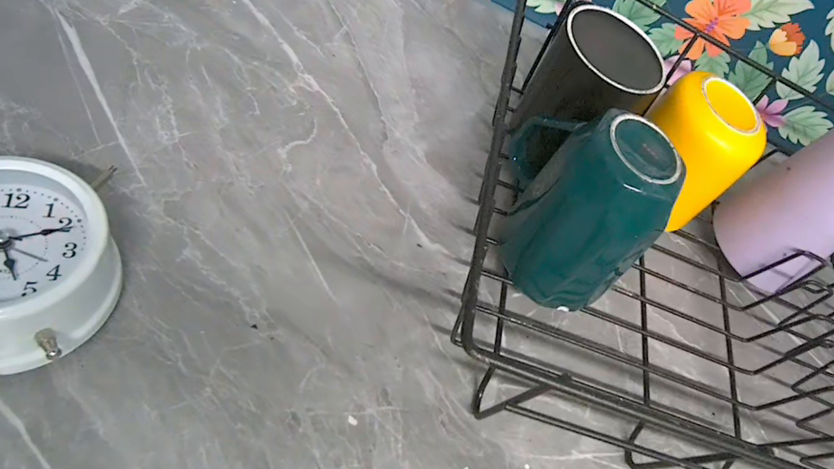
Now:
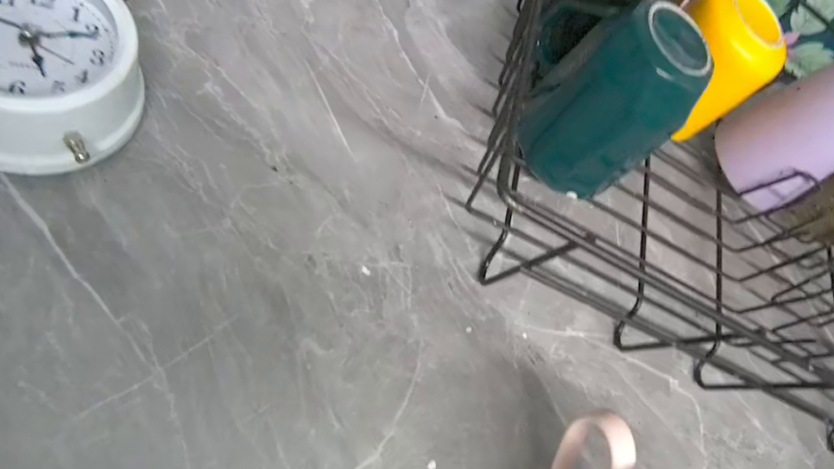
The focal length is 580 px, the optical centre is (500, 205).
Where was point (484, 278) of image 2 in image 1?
[478, 411]
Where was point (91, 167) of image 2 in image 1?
[68, 356]
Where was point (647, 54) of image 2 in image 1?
[612, 170]
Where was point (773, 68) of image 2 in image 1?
[756, 152]
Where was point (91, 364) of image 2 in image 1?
out of view
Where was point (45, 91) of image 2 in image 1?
[16, 294]
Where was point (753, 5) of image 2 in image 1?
[725, 94]
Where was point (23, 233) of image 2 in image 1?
out of view
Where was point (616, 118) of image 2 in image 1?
[593, 234]
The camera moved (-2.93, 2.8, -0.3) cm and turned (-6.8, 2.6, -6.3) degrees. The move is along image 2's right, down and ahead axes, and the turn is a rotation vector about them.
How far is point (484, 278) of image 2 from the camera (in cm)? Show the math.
In image 1: (478, 411)
Lens distortion: small, but non-square pixels can throw off triangulation
Estimated depth: about 36.4 cm
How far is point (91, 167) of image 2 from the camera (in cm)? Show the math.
In image 1: (68, 356)
Lens distortion: small, but non-square pixels can throw off triangulation
Estimated depth: about 27.9 cm
